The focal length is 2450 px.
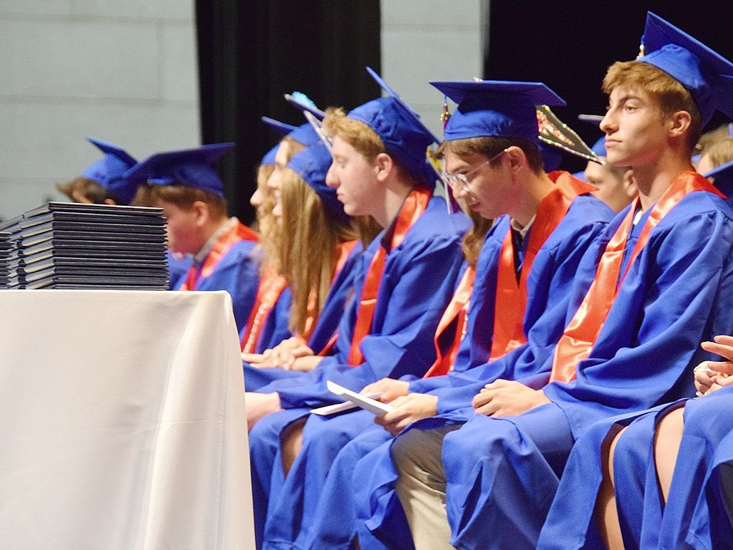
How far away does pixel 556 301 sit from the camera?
6.53m

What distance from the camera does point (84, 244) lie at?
4841 mm

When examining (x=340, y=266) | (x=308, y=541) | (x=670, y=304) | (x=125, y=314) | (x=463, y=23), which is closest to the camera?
(x=125, y=314)

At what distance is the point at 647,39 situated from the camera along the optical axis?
641 centimetres

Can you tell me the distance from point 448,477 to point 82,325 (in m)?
1.27

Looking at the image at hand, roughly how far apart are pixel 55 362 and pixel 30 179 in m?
9.87

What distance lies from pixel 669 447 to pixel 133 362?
1.04 metres

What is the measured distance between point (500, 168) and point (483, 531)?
5.83 feet

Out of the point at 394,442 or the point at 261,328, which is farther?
the point at 261,328

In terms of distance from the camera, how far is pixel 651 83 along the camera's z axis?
20.2ft

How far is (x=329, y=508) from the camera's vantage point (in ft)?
21.6

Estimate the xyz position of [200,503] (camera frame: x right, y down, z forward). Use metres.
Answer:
(-0.32, 0.44, 4.73)

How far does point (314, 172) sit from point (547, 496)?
3.77 metres

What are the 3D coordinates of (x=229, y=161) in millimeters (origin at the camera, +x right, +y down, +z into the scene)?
(-725, -599, 12908)

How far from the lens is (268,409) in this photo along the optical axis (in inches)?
303

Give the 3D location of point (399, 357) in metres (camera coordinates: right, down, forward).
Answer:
(0.10, 0.25, 7.50)

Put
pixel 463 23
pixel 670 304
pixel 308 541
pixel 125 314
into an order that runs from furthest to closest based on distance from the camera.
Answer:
pixel 463 23 > pixel 308 541 > pixel 670 304 > pixel 125 314

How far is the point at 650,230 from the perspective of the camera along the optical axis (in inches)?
233

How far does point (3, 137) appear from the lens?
14.3 metres

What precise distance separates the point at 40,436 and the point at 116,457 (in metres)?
0.18

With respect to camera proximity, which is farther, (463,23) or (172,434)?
(463,23)

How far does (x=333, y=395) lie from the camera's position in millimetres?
7457
